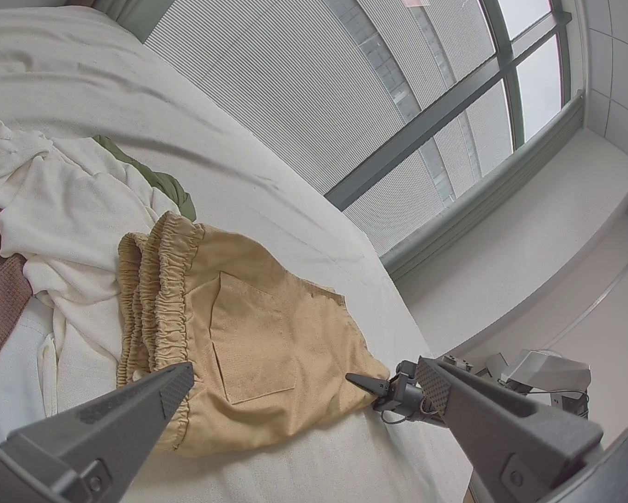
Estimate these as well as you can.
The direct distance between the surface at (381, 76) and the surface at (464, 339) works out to 195.8 cm.
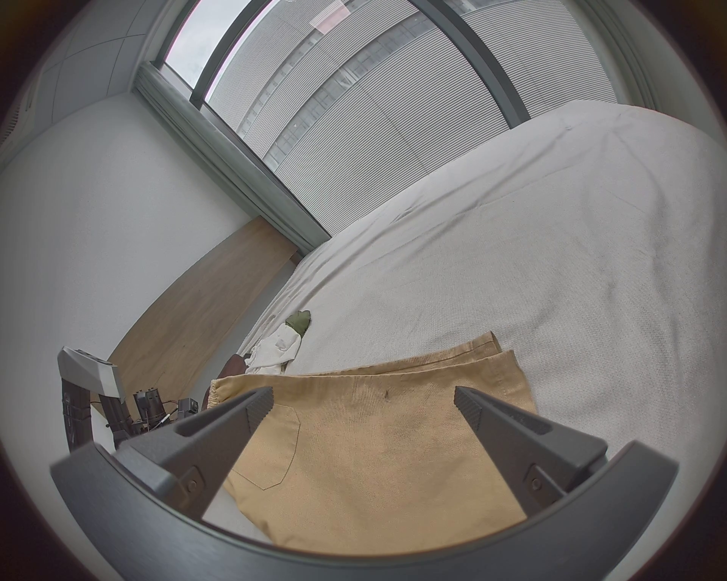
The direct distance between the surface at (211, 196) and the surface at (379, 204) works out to 118.2 cm.
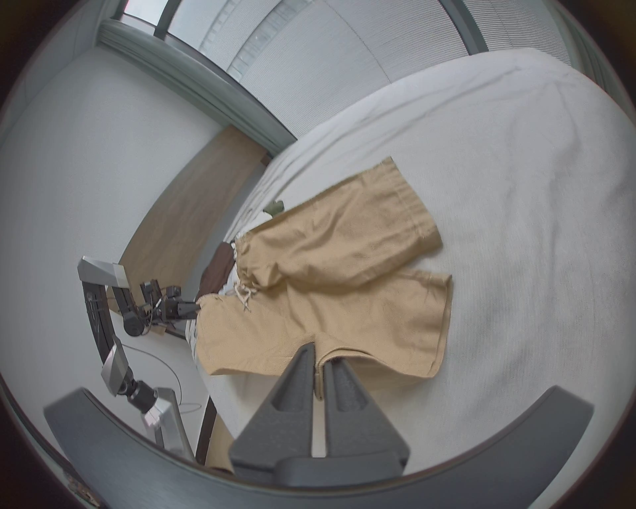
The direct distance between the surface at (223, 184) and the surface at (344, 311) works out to 118.7 cm.
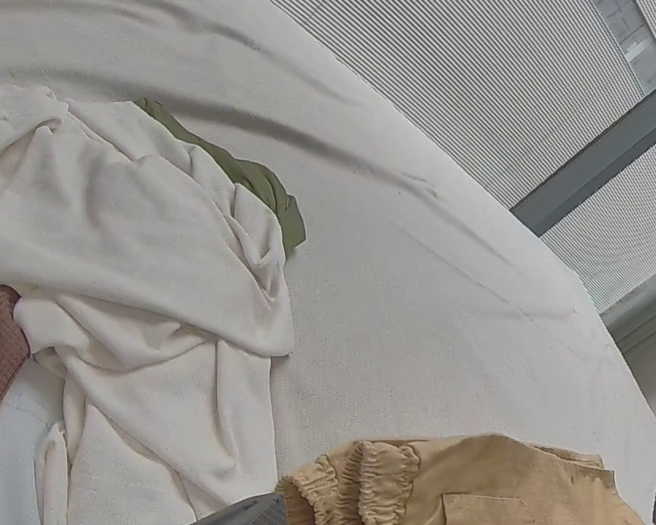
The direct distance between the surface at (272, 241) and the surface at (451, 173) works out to 83.9 cm.
